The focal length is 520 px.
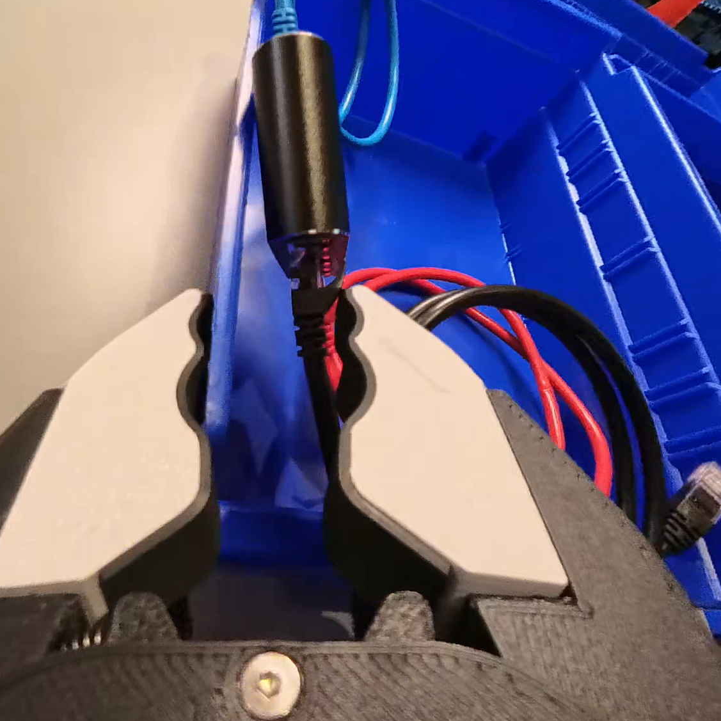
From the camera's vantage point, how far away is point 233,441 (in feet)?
0.646

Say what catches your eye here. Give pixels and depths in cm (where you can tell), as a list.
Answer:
- clear plug (704,493)
- blue bin (697,313): 23.7 cm
- coiled red cord (558,386)
- black cylindrical coupler (299,134): 12.2 cm
- black cord (315,353)

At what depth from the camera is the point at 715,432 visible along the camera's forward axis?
22.1cm

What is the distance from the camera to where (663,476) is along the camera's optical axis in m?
0.208

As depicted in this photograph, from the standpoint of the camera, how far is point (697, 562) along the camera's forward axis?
215 mm

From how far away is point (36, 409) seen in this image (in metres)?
0.081

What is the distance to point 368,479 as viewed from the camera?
0.256 ft

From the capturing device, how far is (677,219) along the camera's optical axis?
252 mm

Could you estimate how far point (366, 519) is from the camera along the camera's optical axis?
0.073 m

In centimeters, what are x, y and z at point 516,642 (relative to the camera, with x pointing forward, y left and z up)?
(6.2, -1.6, -3.1)

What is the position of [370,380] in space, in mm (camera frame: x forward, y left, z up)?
(97, -1, -3)
